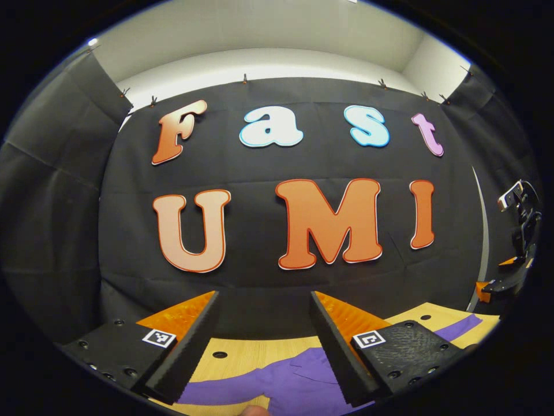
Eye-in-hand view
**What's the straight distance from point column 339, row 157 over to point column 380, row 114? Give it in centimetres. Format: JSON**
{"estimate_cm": 39.7}

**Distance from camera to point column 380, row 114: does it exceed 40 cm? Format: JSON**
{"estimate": true}

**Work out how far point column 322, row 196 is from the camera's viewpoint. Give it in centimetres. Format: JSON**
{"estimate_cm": 61.6}

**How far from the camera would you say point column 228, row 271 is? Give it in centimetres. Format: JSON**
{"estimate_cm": 58.8}

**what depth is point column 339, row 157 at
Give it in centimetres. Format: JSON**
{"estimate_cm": 64.5}

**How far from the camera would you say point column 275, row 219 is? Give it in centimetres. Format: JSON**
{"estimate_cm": 61.1}

